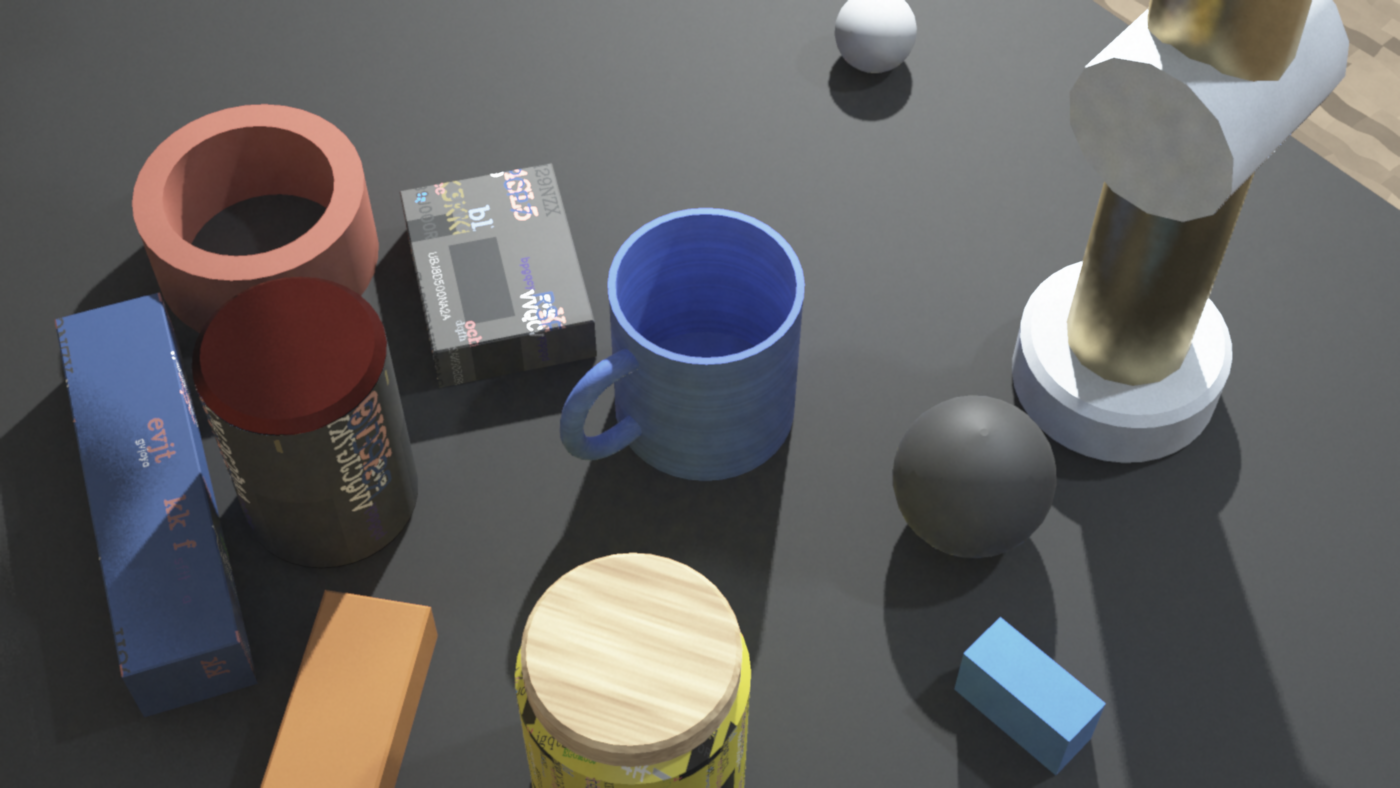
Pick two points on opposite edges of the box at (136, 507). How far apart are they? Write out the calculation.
Actual size ≈ 4.8 cm
Endpoints: (92, 518), (212, 490)
Size in pixels = √((212 − 92)² + (518 − 490)²) = 123 px
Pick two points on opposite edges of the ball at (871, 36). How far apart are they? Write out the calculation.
Actual size ≈ 3.9 cm
Endpoints: (835, 36), (915, 36)
Size in pixels = 915 − 835 = 80 px
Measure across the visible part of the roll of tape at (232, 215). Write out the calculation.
Actual size ≈ 10.0 cm
Endpoints: (141, 237), (365, 185)
Size in pixels = √((365 − 141)² + (237 − 185)²) = 230 px
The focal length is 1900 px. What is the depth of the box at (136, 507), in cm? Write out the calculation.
Distance from the camera = focal length × actual size ÷ size in pixels = 1900 × 4.8 ÷ 123 = 74.1 cm
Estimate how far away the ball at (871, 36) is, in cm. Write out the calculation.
Distance from the camera = focal length × actual size ÷ size in pixels = 1900 × 3.9 ÷ 80 = 92.6 cm
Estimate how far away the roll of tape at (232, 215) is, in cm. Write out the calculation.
Distance from the camera = focal length × actual size ÷ size in pixels = 1900 × 10.0 ÷ 230 = 82.6 cm
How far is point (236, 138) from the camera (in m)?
0.874
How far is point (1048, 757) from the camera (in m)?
0.739
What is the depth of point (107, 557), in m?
0.755
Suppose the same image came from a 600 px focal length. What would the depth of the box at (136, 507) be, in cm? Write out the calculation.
Distance from the camera = focal length × actual size ÷ size in pixels = 600 × 4.8 ÷ 123 = 23.4 cm
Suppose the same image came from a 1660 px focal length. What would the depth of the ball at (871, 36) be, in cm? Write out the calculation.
Distance from the camera = focal length × actual size ÷ size in pixels = 1660 × 3.9 ÷ 80 = 80.9 cm
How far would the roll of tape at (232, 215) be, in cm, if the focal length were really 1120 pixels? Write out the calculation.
Distance from the camera = focal length × actual size ÷ size in pixels = 1120 × 10.0 ÷ 230 = 48.7 cm
